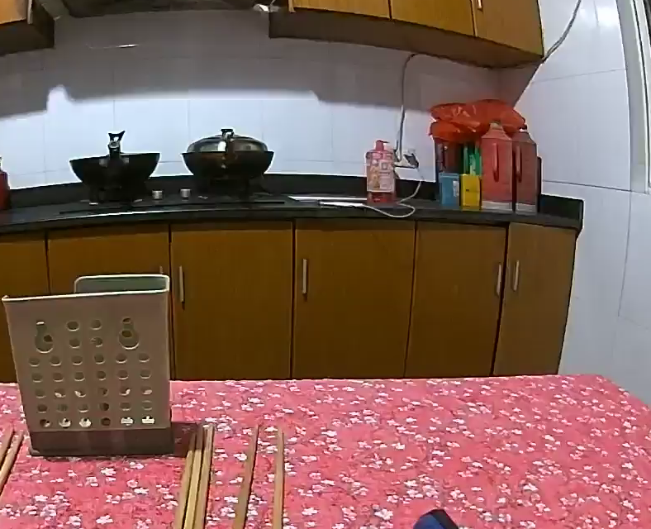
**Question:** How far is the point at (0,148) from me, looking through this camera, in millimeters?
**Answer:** About 1757 millimeters.

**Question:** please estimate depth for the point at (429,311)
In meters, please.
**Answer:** About 1.756 meters.

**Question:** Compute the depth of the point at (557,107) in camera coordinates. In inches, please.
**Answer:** About 77.5 inches.

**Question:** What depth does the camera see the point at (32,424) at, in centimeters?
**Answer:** About 36.0 centimeters.

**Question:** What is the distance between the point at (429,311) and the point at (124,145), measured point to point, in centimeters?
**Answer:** About 132.1 centimeters.

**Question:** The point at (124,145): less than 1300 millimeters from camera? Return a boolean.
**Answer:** False

